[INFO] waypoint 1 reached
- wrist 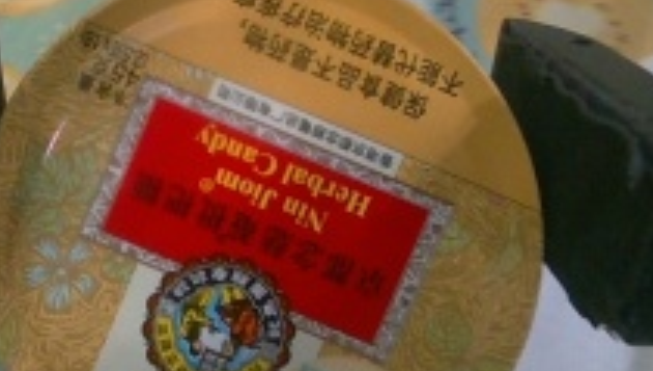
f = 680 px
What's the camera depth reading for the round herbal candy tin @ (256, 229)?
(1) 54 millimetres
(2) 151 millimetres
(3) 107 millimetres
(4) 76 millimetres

4

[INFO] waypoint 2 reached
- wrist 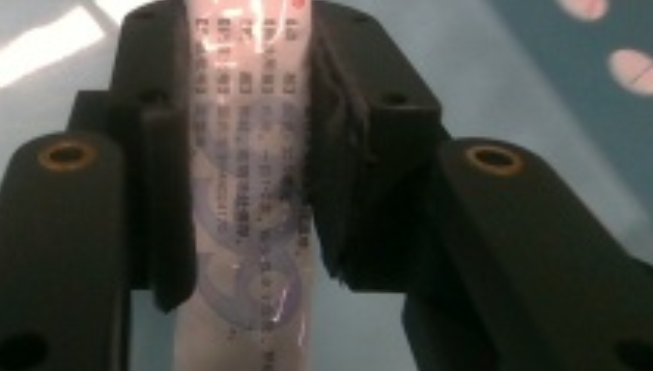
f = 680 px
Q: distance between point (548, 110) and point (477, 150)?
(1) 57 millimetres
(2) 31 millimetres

1

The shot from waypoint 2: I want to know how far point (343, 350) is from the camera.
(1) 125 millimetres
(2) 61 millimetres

1

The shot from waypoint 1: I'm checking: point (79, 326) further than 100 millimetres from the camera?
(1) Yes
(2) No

2

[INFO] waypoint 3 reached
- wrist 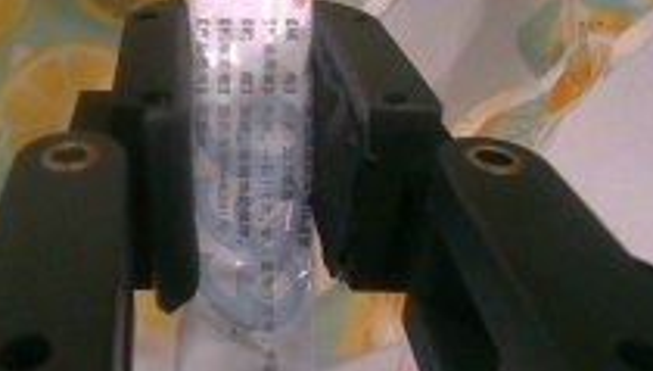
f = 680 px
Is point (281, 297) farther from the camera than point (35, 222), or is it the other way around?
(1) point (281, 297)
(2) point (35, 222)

1

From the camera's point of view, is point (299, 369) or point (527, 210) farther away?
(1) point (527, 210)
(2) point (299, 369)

2

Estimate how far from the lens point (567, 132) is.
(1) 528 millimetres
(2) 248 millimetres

2

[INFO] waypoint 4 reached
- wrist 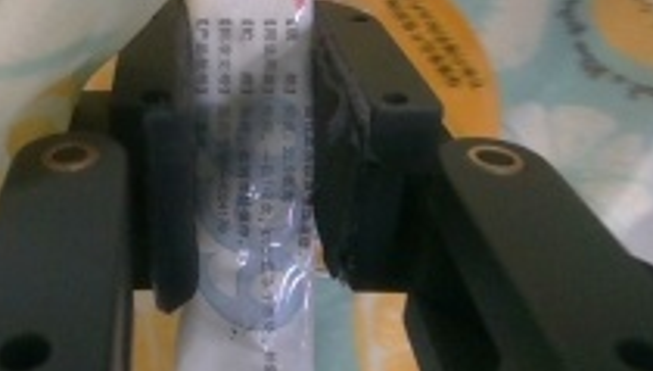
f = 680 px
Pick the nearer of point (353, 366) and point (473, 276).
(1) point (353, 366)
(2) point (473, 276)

2

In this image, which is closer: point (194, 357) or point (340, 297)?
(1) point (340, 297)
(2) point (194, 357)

2

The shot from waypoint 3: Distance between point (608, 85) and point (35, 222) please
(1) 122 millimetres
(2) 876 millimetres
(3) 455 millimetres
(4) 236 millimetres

4

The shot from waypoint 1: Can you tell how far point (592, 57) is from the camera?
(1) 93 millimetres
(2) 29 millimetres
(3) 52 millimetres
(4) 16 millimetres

1

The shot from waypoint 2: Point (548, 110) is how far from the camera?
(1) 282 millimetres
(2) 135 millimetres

2

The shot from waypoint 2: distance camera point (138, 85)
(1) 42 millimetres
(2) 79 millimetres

2

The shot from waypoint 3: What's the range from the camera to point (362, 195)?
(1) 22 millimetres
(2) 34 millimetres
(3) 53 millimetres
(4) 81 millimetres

4

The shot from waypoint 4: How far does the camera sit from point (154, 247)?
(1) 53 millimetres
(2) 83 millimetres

2

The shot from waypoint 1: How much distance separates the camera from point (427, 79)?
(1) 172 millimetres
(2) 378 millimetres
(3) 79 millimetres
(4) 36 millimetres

3

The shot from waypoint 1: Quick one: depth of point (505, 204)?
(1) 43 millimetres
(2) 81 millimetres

2

